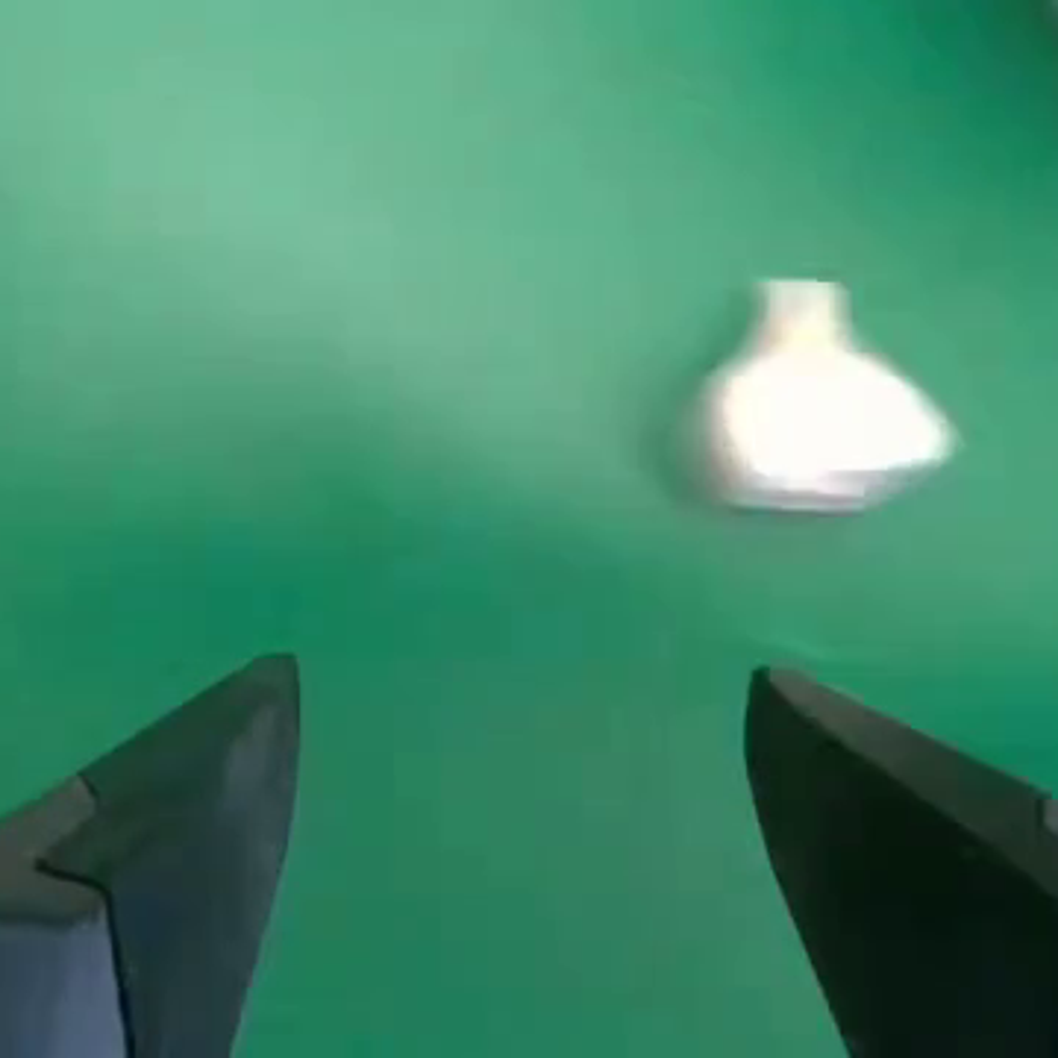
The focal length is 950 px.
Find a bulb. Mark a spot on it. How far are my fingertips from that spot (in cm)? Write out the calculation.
Where the fingertips would meet: at (534, 695), depth ≈ 10.9 cm
Bulb: at (815, 421), depth ≈ 15.7 cm
Forward = object depth - fingertip depth = 15.7 - 10.9 = 4.8 cm
Right of the fingertips ≈ 5.1 cm
Down from the fingertips ≈ -3.7 cm
Straight-line distance = √(forward² + right² + down²) = √(4.8² + 5.1² + (-3.7)²) = 7.9 cm
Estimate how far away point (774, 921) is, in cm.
19.2
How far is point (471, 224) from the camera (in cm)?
17.0
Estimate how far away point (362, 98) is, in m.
0.17
